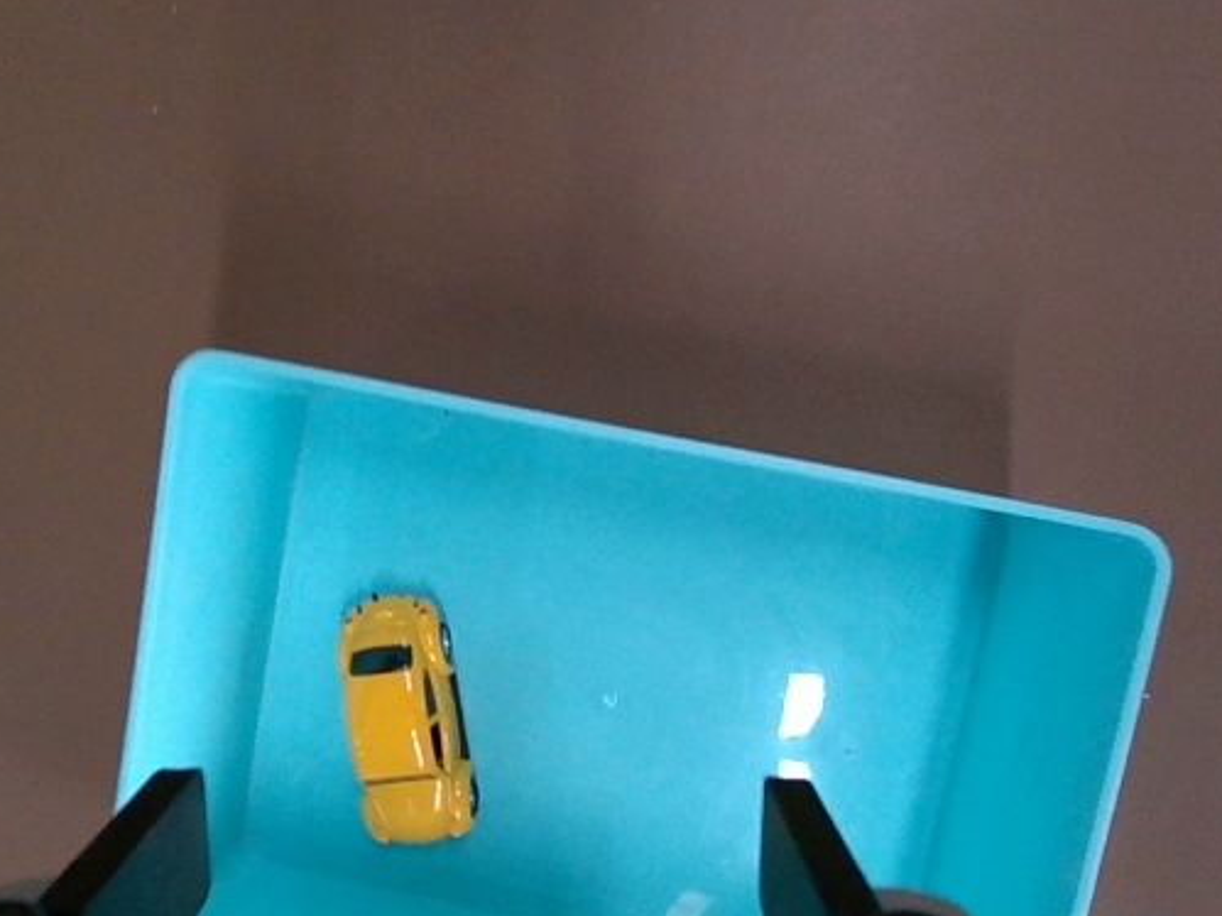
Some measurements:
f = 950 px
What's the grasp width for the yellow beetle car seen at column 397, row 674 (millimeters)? 46 millimeters wide.
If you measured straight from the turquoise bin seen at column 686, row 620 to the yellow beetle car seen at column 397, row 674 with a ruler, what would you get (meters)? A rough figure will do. It comes to 0.12 meters.
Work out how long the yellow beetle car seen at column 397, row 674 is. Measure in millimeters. Roughly 103 millimeters.
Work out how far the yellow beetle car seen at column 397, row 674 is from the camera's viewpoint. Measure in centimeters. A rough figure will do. Its depth is about 38 centimeters.
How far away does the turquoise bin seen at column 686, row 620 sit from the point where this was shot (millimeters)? Roughly 401 millimeters from the viewpoint.
